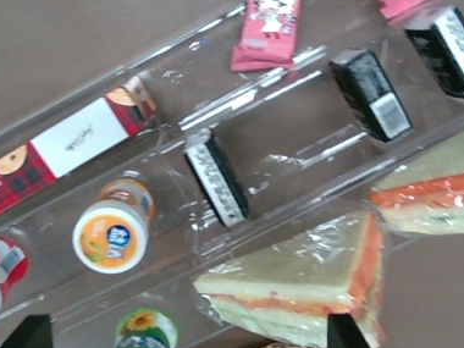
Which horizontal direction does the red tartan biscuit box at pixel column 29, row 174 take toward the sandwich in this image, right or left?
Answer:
right
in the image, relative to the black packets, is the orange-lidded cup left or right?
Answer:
left
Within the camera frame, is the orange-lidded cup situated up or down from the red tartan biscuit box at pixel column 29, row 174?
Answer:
down
